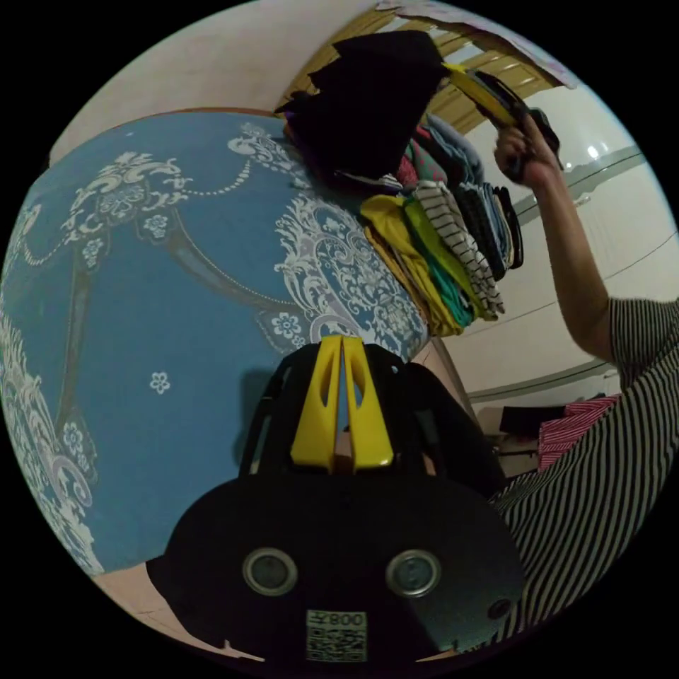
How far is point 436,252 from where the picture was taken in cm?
38.5

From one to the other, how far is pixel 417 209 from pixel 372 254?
155 millimetres

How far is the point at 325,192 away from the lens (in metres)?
0.411

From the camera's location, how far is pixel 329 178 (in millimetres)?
443

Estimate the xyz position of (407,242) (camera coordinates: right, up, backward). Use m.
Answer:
(0.157, 0.245, -0.421)

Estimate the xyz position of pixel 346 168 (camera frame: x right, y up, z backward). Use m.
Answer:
(0.017, 0.494, -0.424)

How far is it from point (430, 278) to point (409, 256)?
0.073 metres

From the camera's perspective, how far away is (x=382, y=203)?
0.411 metres

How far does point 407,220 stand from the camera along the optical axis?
407 millimetres

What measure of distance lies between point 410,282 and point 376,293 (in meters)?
0.123

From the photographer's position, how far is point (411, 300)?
47.4 cm

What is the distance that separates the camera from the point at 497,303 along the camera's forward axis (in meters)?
0.361

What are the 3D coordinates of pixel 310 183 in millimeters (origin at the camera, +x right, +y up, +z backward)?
(-74, 400, -392)

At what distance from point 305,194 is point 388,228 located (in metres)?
0.207

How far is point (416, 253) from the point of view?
1.359ft

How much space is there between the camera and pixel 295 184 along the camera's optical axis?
1.174ft
